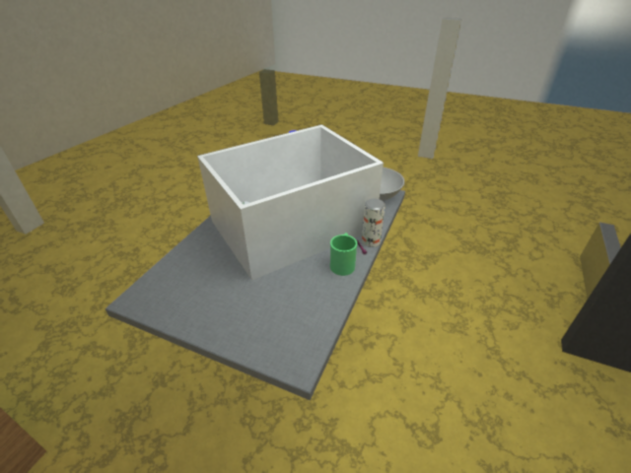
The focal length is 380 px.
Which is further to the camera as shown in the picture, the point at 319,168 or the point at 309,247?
the point at 319,168

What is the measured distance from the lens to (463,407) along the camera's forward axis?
5.453 ft

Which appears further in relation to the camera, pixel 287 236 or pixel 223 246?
pixel 223 246

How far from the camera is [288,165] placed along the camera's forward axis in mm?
1185

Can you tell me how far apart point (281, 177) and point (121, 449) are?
1304 millimetres

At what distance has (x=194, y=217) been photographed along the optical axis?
110.63 inches

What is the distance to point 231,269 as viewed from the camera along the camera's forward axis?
0.990 meters

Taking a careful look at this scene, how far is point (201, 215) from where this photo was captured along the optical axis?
2829mm

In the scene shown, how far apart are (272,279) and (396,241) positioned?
1739mm

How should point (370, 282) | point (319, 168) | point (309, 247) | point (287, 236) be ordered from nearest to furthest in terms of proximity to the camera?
point (287, 236)
point (309, 247)
point (319, 168)
point (370, 282)

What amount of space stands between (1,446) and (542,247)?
296.0 centimetres

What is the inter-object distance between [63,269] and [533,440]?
8.862 ft

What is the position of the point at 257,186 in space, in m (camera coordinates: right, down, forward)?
(-0.179, -0.155, 1.167)

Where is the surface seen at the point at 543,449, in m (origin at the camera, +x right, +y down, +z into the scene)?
(0.924, 0.865, 1.523)

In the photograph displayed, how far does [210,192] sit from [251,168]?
6.06 inches

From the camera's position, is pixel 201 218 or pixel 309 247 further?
pixel 201 218

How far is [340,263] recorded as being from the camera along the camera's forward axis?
0.943 m

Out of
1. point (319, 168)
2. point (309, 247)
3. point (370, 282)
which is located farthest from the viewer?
point (370, 282)

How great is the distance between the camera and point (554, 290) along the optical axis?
220.6cm

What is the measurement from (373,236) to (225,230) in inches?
15.97

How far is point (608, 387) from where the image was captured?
5.673ft

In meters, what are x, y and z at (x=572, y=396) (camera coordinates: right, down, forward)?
(1.159, 0.723, 1.697)

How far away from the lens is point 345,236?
969 millimetres
